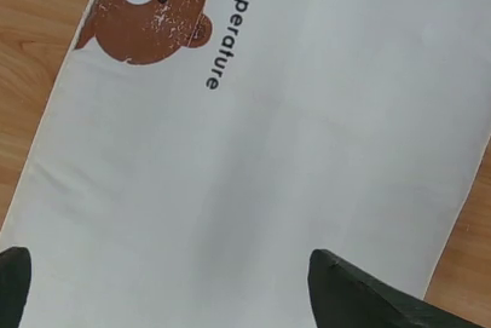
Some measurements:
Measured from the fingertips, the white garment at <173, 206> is 151mm away.
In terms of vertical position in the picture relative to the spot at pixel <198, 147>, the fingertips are further down.
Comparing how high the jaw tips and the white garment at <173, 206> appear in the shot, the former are lower.
